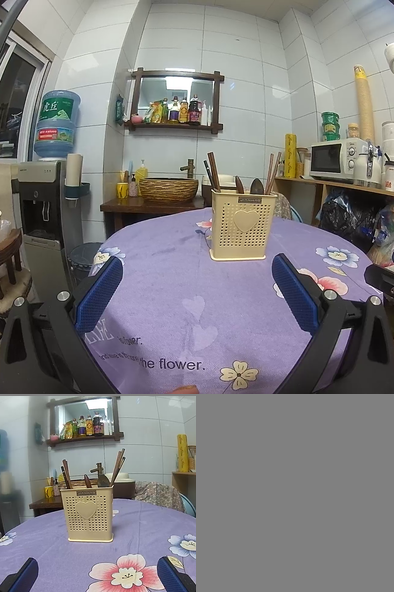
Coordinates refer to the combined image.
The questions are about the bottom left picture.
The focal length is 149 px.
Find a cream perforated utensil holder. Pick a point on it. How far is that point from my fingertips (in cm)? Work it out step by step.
Where the fingertips would meet: at (98, 557), depth ≈ 12.9 cm
Cream perforated utensil holder: at (89, 516), depth ≈ 40.0 cm
Forward = object depth − fingertip depth = 40.0 − 12.9 = 27.1 cm
Right of the fingertips ≈ -2.4 cm
Down from the fingertips ≈ -3.6 cm
Distance = √(forward² + right² + down²) = √(27.1² + (-2.4)² + (-3.6)²) = 27.4 cm
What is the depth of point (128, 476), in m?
1.00
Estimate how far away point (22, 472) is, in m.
1.09
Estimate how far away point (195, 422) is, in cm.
95.3
